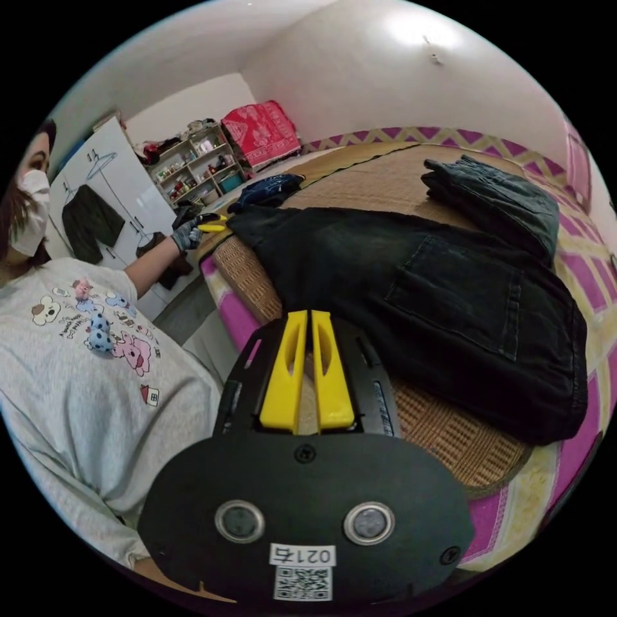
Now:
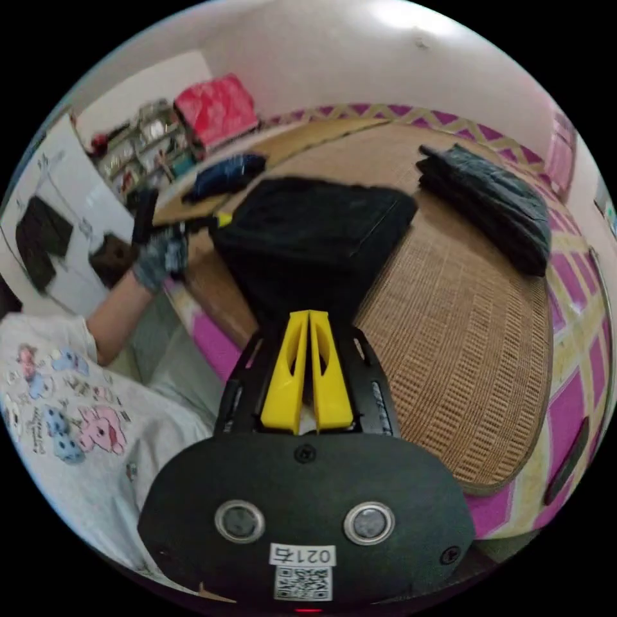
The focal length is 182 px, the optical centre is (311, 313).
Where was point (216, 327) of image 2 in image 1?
[240, 304]
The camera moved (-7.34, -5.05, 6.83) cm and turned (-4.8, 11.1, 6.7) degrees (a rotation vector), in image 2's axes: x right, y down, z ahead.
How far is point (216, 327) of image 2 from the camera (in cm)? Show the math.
In image 1: (240, 304)
Lens distortion: too large to triangulate
Estimated depth ≈ 27.2 cm
